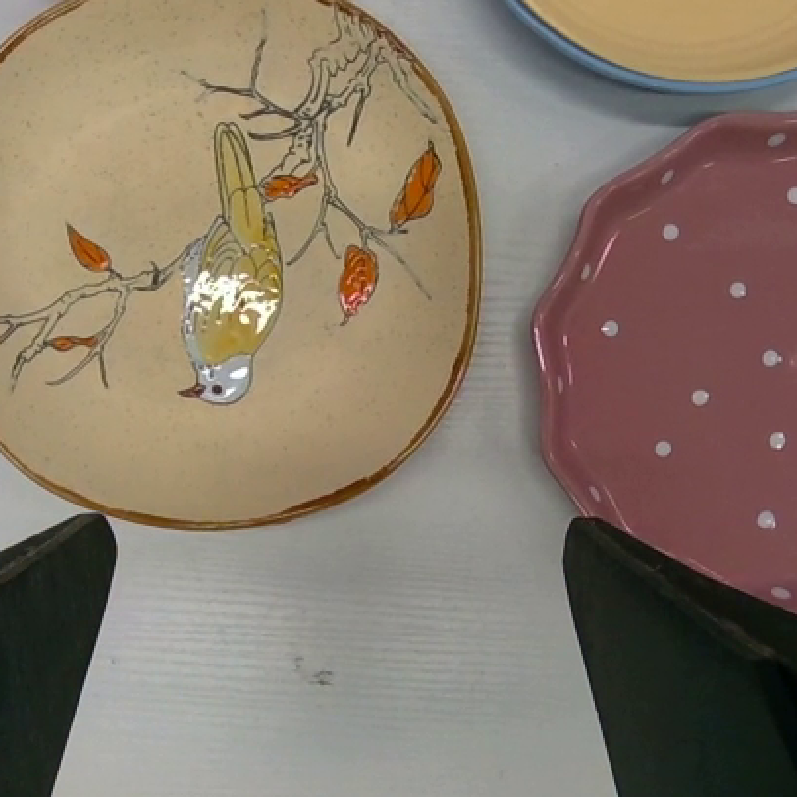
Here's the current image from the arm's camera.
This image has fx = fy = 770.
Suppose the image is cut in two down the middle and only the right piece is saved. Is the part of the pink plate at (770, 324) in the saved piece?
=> Yes
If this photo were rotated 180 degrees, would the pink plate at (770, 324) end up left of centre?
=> Yes
